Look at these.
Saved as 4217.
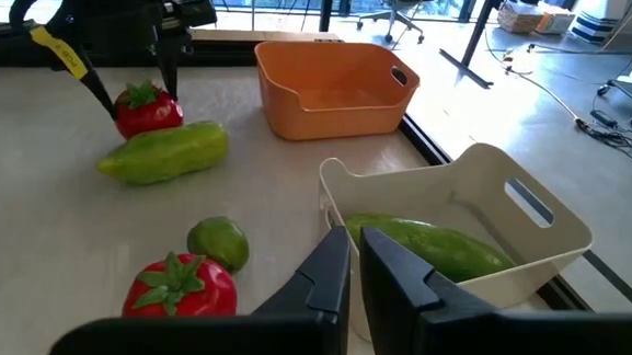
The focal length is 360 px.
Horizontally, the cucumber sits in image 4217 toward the left.
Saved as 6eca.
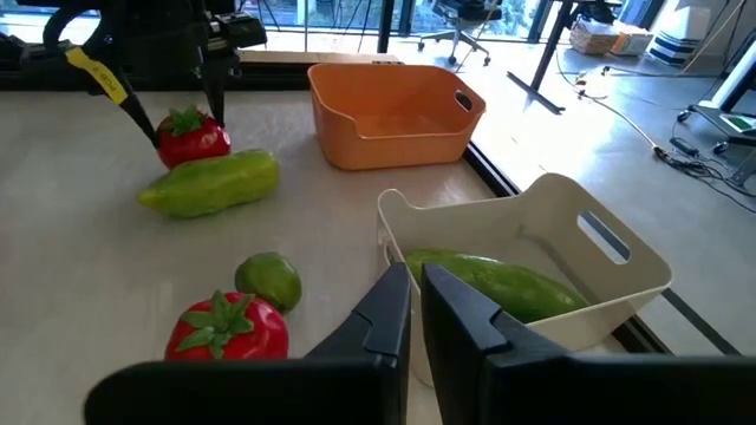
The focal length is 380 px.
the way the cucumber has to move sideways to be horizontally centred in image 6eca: right.
